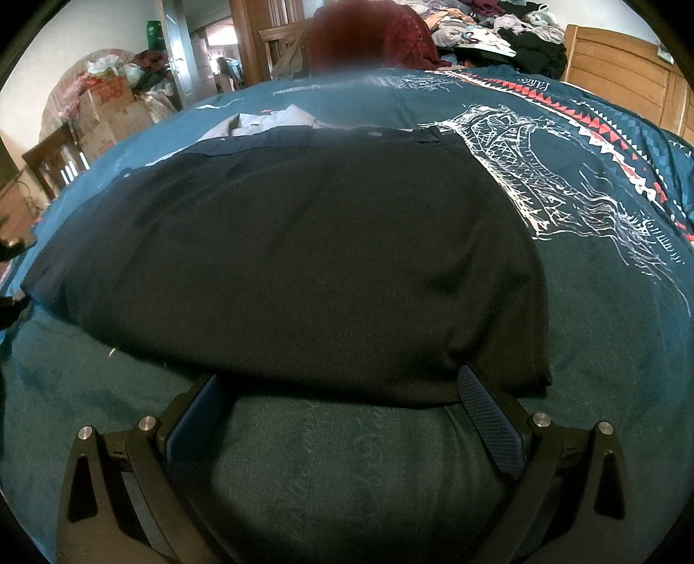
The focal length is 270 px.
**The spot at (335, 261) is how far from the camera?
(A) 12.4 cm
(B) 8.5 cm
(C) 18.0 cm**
A

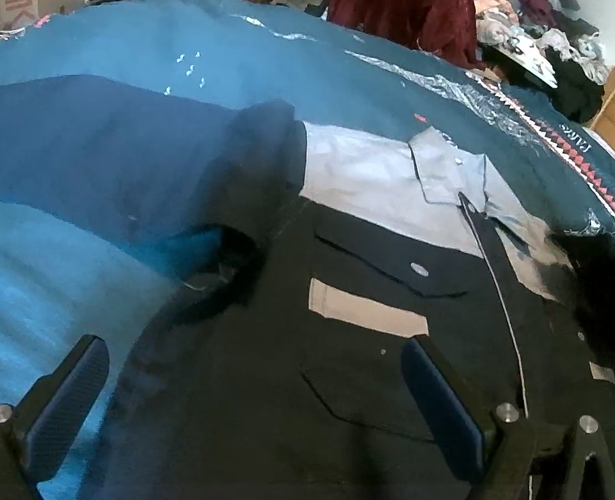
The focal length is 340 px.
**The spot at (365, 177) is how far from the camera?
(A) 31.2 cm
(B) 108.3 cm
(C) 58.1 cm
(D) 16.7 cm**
A

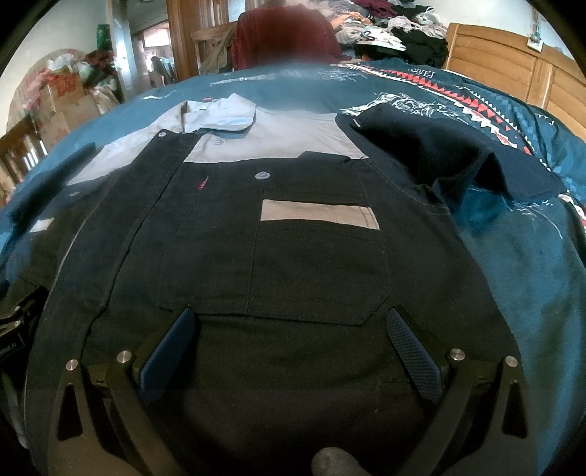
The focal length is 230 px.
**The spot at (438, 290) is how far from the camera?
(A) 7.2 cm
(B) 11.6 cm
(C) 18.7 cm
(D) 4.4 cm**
B

